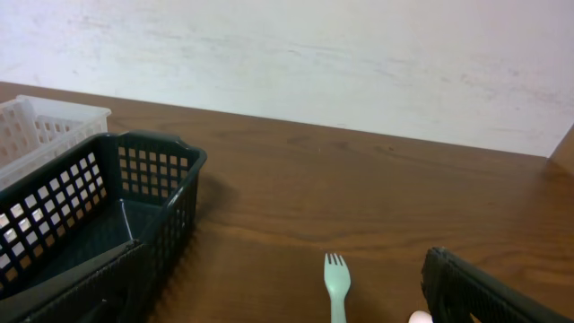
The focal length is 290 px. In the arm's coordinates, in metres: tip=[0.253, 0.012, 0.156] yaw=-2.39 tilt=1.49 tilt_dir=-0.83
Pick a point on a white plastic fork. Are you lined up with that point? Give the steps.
White plastic fork: pixel (337, 277)
Where the gripper would land, going straight down: below the picture
Error right in the picture: about 0.062 m
Error up in the picture: about 0.128 m
Picture right, in the arm's axes = (cos(yaw), sin(yaw)) = (cos(-2.39), sin(-2.39)) = (-0.731, -0.683)
Picture up, in the arm's axes = (-sin(yaw), cos(yaw)) = (0.683, -0.731)
Move = error right * picture right + error up * picture up = 0.062 * (-0.731, -0.683) + 0.128 * (0.683, -0.731) = (0.042, -0.136) m
New position = tip + move = (0.253, 0.012) + (0.042, -0.136) = (0.295, -0.124) m
Distance to move = sqrt(0.042^2 + (-0.136)^2) = 0.142 m
Lined up (within 0.02 m)? 0.142 >= 0.02, so no
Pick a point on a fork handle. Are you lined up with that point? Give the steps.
Fork handle: pixel (337, 303)
Where the gripper would land, going straight down: below the picture
Error right in the picture: about 0.059 m
Error up in the picture: about 0.101 m
Picture right, in the arm's axes = (cos(yaw), sin(yaw)) = (cos(-2.39), sin(-2.39)) = (-0.731, -0.683)
Picture up, in the arm's axes = (-sin(yaw), cos(yaw)) = (0.683, -0.731)
Move = error right * picture right + error up * picture up = 0.059 * (-0.731, -0.683) + 0.101 * (0.683, -0.731) = (0.026, -0.114) m
New position = tip + move = (0.253, 0.012) + (0.026, -0.114) = (0.279, -0.102) m
Distance to move = sqrt(0.026^2 + (-0.114)^2) = 0.117 m
Lined up (within 0.02 m)? 0.117 >= 0.02, so no
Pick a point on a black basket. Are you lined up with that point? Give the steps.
Black basket: pixel (108, 197)
Where the gripper would land, going straight down: below the picture
Error right in the picture: about -0.198 m
Error up in the picture: about 0.207 m
Picture right, in the arm's axes = (cos(yaw), sin(yaw)) = (cos(-2.39), sin(-2.39)) = (-0.731, -0.683)
Picture up, in the arm's axes = (-sin(yaw), cos(yaw)) = (0.683, -0.731)
Move = error right * picture right + error up * picture up = -0.198 * (-0.731, -0.683) + 0.207 * (0.683, -0.731) = (0.286, -0.016) m
New position = tip + move = (0.253, 0.012) + (0.286, -0.016) = (0.539, -0.004) m
Distance to move = sqrt(0.286^2 + (-0.016)^2) = 0.286 m
Lined up (within 0.02 m)? 0.286 >= 0.02, so no
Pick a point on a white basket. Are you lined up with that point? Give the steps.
White basket: pixel (45, 125)
Where the gripper would land, going straight down: below the picture
Error right in the picture: about -0.303 m
Error up in the picture: about 0.276 m
Picture right, in the arm's axes = (cos(yaw), sin(yaw)) = (cos(-2.39), sin(-2.39)) = (-0.731, -0.683)
Picture up, in the arm's axes = (-sin(yaw), cos(yaw)) = (0.683, -0.731)
Move = error right * picture right + error up * picture up = -0.303 * (-0.731, -0.683) + 0.276 * (0.683, -0.731) = (0.410, 0.005) m
New position = tip + move = (0.253, 0.012) + (0.410, 0.005) = (0.663, 0.017) m
Distance to move = sqrt(0.410^2 + 0.005^2) = 0.410 m
Lined up (within 0.02 m)? 0.410 >= 0.02, so no
